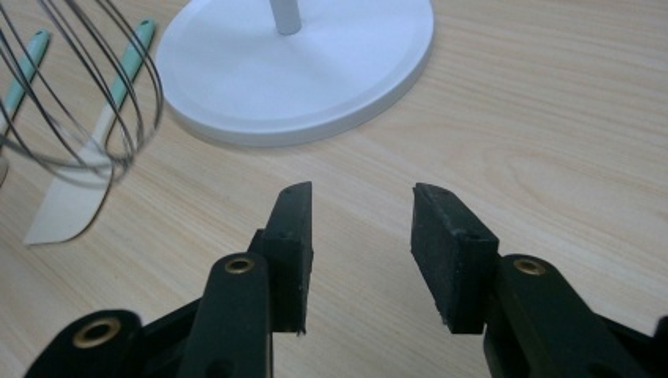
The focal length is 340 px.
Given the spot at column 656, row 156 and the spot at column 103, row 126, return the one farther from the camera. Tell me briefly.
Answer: The spot at column 103, row 126, I'd say.
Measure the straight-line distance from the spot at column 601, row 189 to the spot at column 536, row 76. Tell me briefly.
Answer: Roughly 8.5 cm in a straight line.
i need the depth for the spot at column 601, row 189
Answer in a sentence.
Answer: It's 17.1 cm away.
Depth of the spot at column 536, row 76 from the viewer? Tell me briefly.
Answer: Approximately 21.5 cm.
